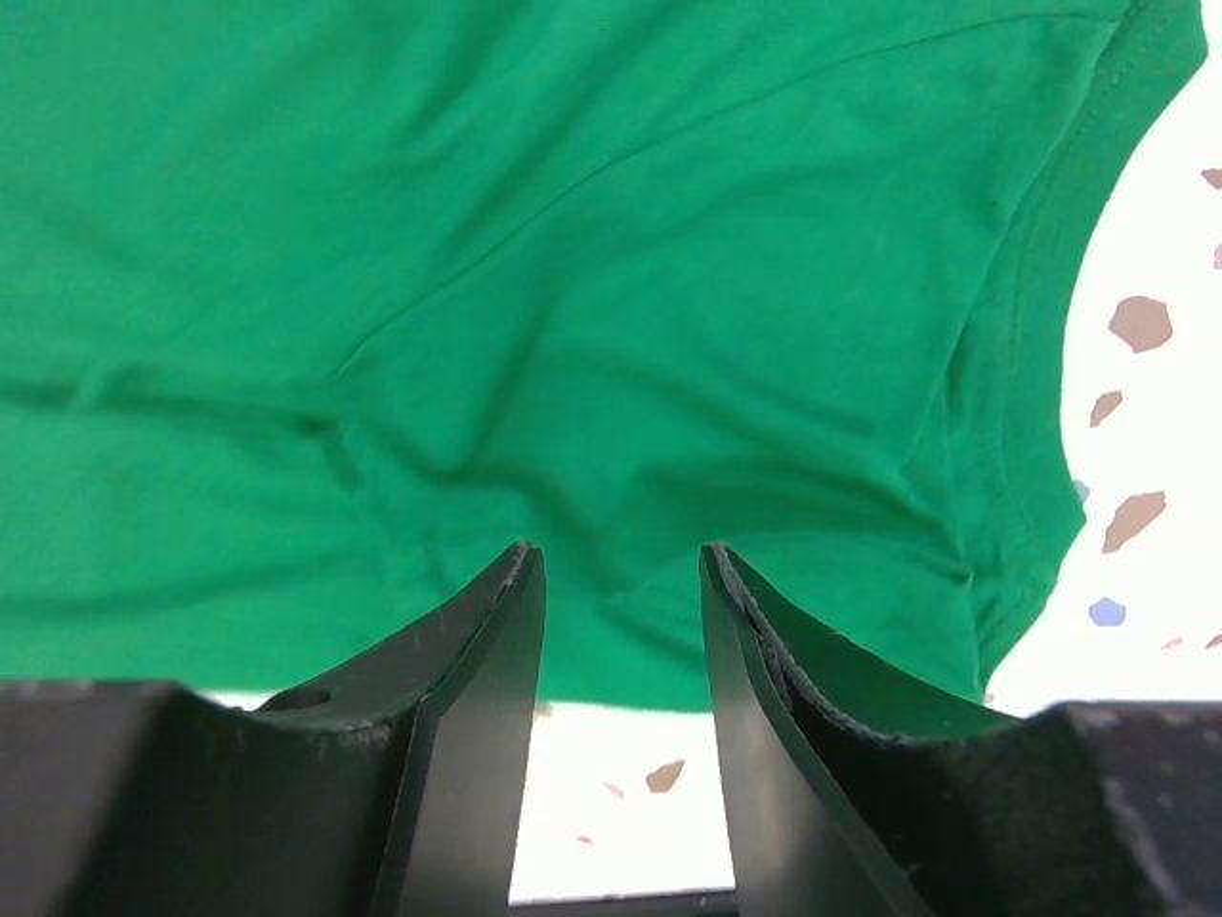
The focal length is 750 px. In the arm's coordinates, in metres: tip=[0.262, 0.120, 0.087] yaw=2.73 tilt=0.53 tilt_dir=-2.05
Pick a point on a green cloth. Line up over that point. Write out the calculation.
Green cloth: at (388, 291)
Going straight down, the gripper lands at: (612, 439)
Error right in the image ≈ -0.061 m
Error up in the image ≈ 0.044 m
Image right, in the arm's axes = (cos(yaw), sin(yaw)) = (cos(2.73), sin(2.73)) = (-0.916, 0.400)
Image up, in the arm's axes = (-sin(yaw), cos(yaw)) = (-0.400, -0.916)
Move = error right · image right + error up · image up = -0.061 · (-0.916, 0.400) + 0.044 · (-0.400, -0.916) = (0.038, -0.065) m
Target = tip + move = (0.262, 0.120) + (0.038, -0.065) = (0.300, 0.055) m
Length of the move = √(0.038² + (-0.065)²) = 0.075 m
Already lined up (within 0.02 m)? 0.075 ≥ 0.02, so no
